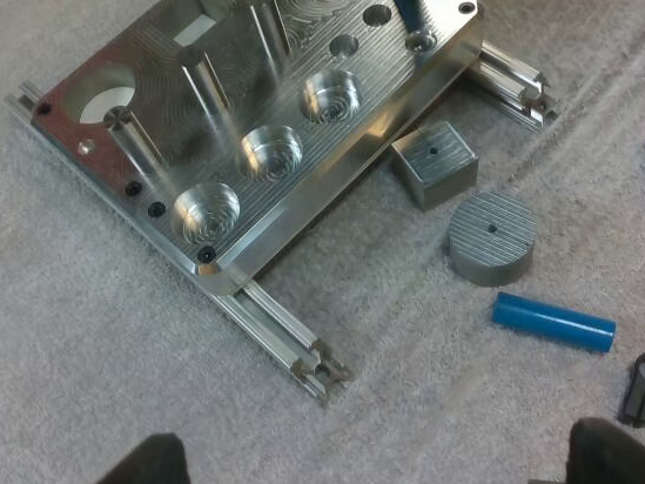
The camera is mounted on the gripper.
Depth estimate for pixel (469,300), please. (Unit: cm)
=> 42.2
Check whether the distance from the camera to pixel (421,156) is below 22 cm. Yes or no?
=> no
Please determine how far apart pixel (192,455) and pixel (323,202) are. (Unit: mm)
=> 167
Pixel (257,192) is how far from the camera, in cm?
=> 41.6
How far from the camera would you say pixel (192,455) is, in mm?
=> 409
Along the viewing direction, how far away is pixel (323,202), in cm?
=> 43.9
